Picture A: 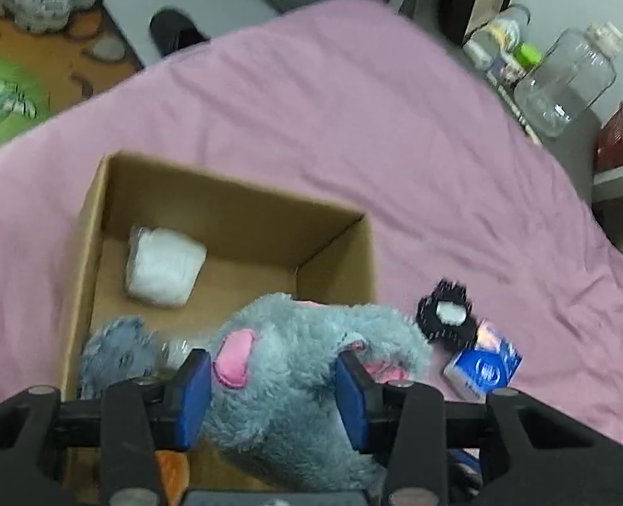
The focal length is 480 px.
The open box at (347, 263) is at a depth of 28.4 cm.
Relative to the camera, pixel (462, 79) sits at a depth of 58.1 cm.
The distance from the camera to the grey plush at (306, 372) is 15.0 cm.
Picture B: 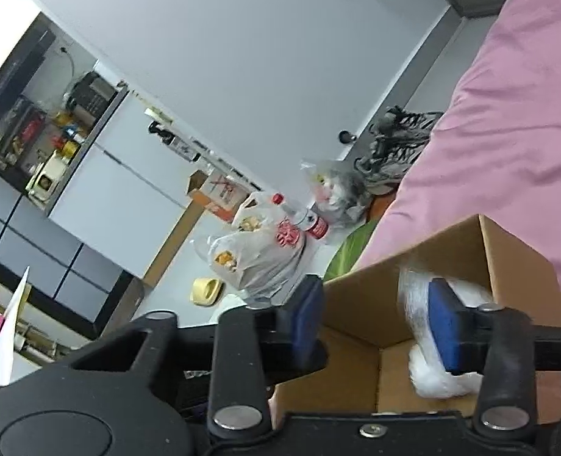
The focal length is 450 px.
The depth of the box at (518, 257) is 20.0 cm.
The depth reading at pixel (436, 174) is 38.4 cm.
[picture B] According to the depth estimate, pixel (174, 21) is 116.0 cm from the camera.
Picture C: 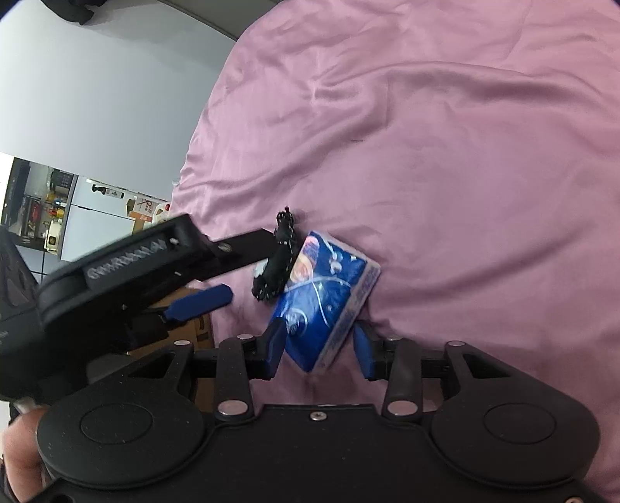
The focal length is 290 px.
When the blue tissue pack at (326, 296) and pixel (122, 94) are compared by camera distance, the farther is pixel (122, 94).
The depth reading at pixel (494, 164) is 11.6 cm.
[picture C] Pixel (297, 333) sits 14.0 cm from the camera.
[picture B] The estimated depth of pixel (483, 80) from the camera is 39.1 cm.
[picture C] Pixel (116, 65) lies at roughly 82.8 cm from the camera.
